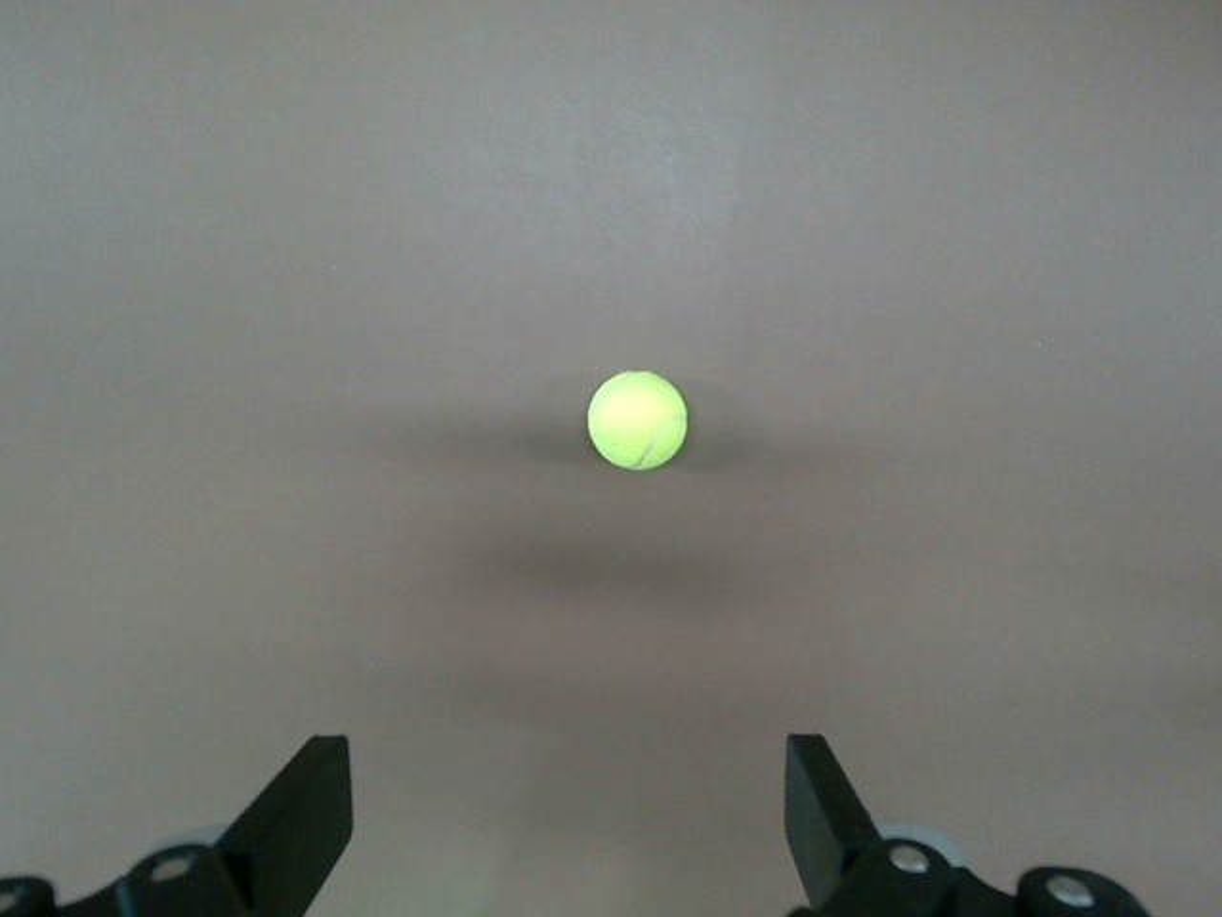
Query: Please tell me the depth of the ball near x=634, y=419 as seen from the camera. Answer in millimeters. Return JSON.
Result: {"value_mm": 475}
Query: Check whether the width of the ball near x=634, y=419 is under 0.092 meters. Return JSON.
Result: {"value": true}
